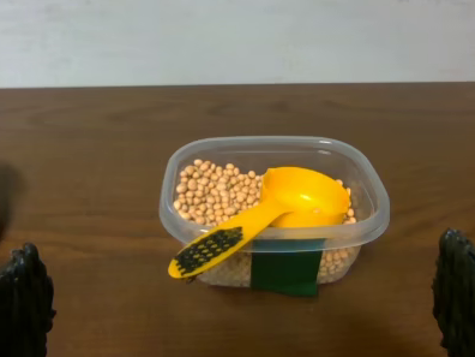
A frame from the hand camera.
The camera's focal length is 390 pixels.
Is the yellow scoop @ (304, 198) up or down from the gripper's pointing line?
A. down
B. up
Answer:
A. down
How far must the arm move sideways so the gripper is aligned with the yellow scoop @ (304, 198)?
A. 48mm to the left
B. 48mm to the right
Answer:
B. 48mm to the right
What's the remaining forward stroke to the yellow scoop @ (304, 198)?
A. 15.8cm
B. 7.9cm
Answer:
A. 15.8cm
